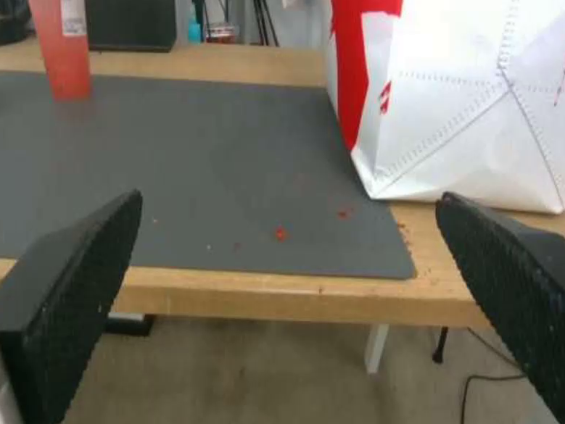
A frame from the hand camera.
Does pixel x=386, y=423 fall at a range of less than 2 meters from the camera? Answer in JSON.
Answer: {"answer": true}
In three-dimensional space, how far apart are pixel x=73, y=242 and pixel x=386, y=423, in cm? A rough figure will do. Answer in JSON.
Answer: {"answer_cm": 115}
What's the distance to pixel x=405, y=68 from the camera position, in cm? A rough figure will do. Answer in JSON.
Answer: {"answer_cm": 31}
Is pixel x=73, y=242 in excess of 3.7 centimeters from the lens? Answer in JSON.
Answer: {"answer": true}
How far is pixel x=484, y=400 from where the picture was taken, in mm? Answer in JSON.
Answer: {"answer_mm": 1179}
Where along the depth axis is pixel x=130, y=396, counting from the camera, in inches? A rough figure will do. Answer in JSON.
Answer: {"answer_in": 40}
